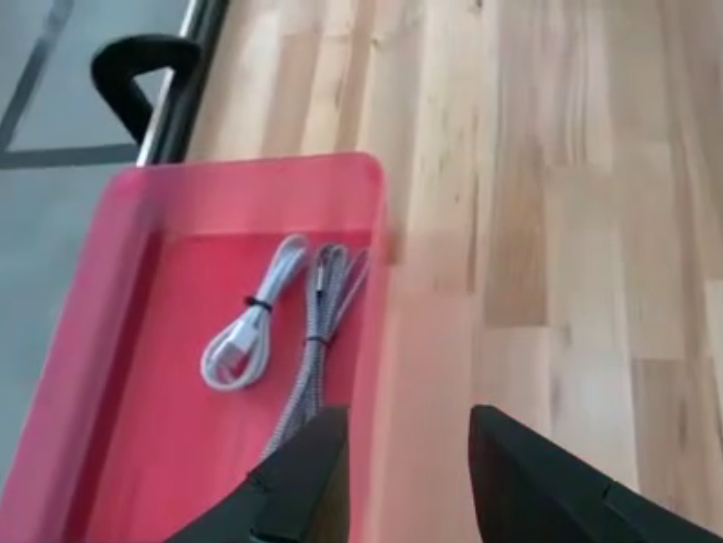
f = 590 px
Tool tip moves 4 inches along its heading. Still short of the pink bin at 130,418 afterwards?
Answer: Yep
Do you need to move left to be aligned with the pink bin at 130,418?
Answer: Yep
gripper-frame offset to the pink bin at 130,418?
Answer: 6.5 inches left, then 4.9 inches down, then 9.4 inches forward
